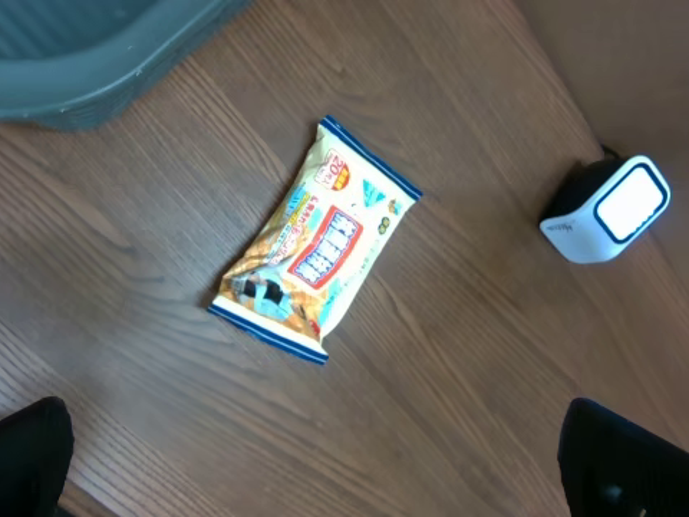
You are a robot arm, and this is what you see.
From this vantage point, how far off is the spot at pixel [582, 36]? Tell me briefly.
Estimated at 58.6 cm.
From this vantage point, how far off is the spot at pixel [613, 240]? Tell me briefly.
Estimated at 59.3 cm.
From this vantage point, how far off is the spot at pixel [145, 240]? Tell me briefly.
Estimated at 41.4 cm.
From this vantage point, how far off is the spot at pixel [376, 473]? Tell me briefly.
Estimated at 52.9 cm.
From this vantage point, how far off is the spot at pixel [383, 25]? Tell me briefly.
Estimated at 51.6 cm.
